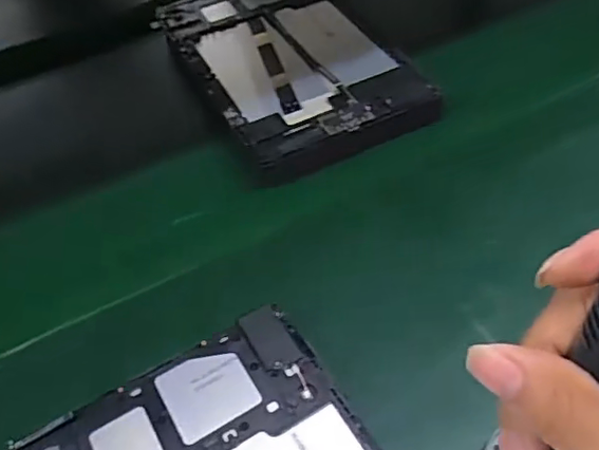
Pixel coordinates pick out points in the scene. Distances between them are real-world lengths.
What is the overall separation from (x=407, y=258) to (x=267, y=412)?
0.130 metres

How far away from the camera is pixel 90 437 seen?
29.3 cm

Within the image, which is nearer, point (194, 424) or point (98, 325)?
point (194, 424)

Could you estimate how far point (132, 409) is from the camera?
30.1 cm

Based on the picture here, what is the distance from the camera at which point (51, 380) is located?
34.5 cm

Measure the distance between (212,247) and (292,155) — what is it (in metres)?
0.089

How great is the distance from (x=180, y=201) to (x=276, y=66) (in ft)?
0.464

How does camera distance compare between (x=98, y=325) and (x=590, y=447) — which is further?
(x=98, y=325)

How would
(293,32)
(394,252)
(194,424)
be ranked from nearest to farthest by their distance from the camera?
(194,424)
(394,252)
(293,32)

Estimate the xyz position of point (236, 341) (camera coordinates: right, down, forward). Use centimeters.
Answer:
(-3.3, 6.2, 32.0)

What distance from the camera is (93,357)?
1.152 feet

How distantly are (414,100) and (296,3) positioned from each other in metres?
0.176

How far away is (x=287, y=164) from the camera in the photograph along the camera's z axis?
1.422 feet

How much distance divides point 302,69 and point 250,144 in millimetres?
92

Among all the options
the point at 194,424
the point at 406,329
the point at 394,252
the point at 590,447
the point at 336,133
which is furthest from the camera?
the point at 336,133

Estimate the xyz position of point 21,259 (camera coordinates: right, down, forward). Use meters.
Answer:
(-0.175, 0.022, 0.385)

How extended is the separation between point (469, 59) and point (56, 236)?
36.7cm

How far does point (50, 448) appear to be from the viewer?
11.41 inches

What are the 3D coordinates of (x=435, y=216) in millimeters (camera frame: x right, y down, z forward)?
(87, -6, 384)

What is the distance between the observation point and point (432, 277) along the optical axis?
35.2 cm

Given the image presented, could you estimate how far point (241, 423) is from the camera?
0.960ft

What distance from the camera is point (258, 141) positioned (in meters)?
0.431

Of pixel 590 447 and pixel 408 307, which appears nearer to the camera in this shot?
pixel 590 447
